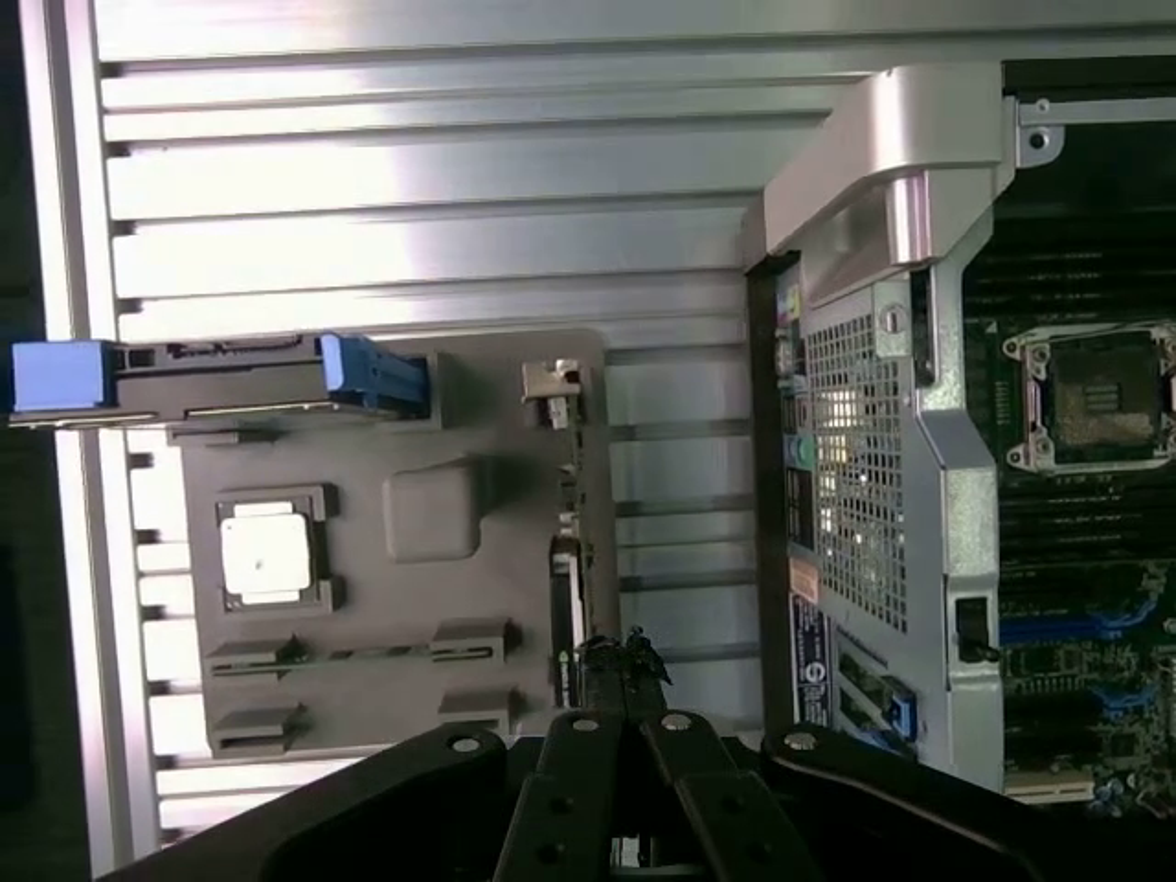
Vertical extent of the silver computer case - 168 millimetres
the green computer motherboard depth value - 363 millimetres
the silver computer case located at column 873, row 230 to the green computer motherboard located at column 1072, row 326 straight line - 180 millimetres
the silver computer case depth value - 255 millimetres
